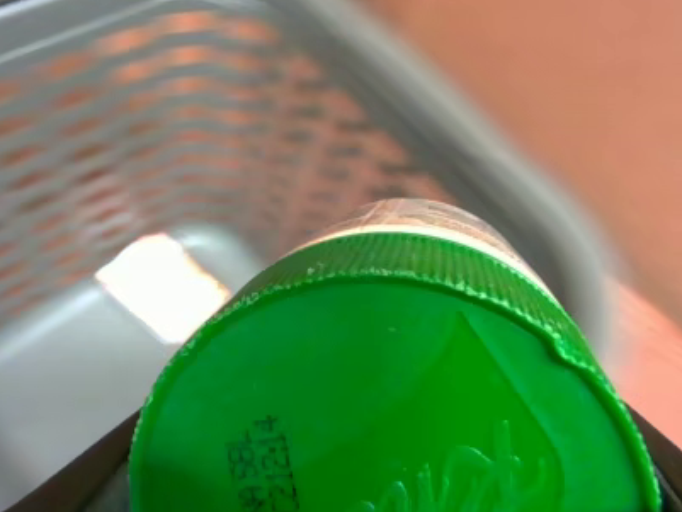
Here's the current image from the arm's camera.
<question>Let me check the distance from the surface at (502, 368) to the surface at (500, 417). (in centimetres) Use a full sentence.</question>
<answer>Going straight from the surface at (502, 368) to the surface at (500, 417) covers 0.6 centimetres.</answer>
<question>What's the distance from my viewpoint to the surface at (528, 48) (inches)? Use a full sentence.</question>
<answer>The depth of the surface at (528, 48) is 21.9 inches.</answer>
